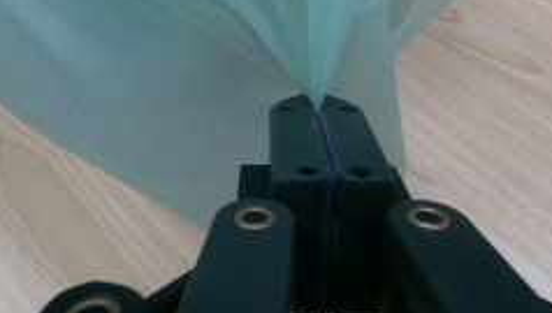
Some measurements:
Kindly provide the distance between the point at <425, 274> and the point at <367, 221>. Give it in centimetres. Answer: 1.9
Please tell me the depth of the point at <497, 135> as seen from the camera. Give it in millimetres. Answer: 241
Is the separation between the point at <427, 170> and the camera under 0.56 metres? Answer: yes
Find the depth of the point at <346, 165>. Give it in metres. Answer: 0.084
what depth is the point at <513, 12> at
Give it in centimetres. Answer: 28.1
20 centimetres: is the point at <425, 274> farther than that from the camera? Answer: no
